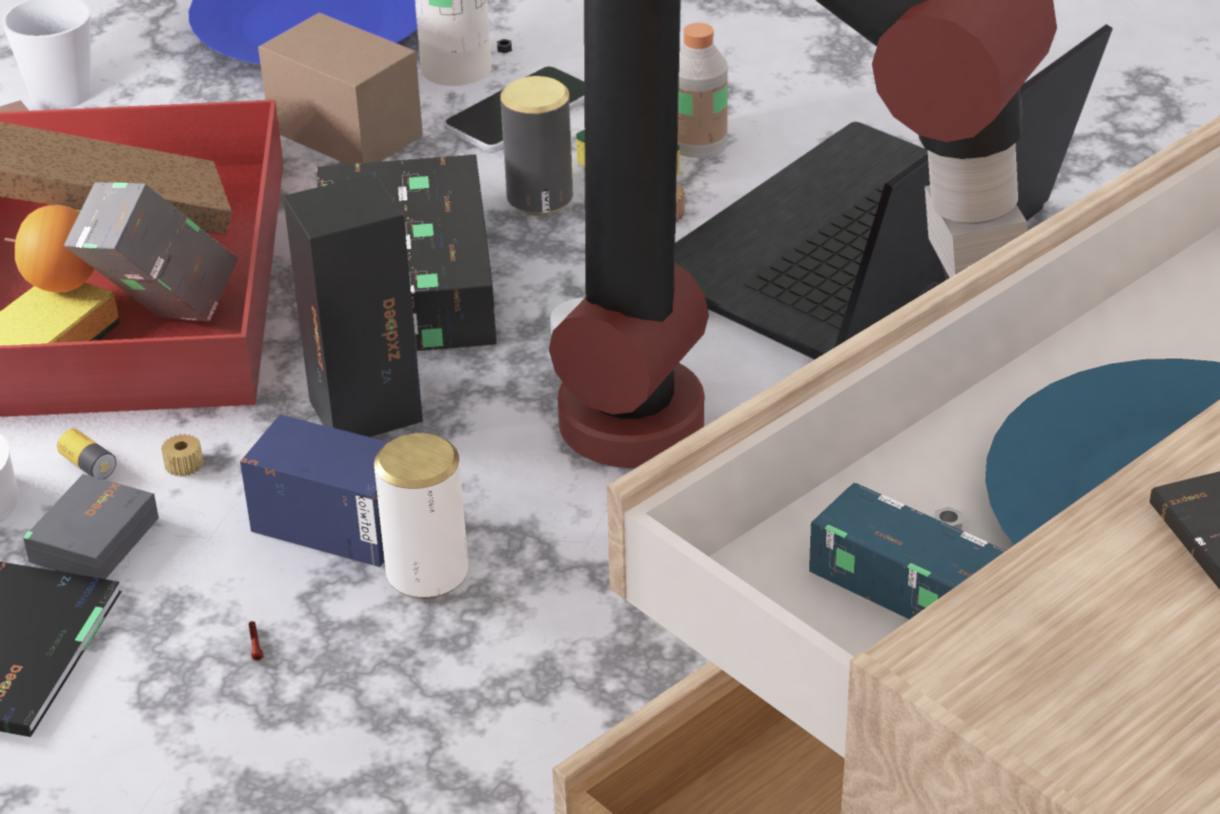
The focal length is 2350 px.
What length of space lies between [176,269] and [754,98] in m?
0.683

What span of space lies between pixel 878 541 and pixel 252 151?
1239 mm

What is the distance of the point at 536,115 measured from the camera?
2232 mm

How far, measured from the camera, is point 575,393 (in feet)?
6.494

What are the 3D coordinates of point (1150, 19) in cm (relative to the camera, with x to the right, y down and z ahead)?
(59.5, -42.6, 258.4)

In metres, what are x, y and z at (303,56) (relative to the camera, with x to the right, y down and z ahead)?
(-0.308, -0.352, 2.362)

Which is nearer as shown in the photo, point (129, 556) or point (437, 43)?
point (129, 556)

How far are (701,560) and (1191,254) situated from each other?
1.656ft

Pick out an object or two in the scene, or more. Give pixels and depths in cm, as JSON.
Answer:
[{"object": "can", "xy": [421, 515], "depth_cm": 181.6}]

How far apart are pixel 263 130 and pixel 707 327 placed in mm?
527

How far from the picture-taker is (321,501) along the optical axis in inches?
74.20

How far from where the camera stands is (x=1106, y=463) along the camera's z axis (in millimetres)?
1400

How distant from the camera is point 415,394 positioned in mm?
2030

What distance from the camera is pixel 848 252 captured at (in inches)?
87.41

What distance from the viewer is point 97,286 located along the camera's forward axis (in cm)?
222.2

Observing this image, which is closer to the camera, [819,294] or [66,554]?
[66,554]

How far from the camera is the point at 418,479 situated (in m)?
1.800

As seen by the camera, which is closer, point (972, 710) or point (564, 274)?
point (972, 710)
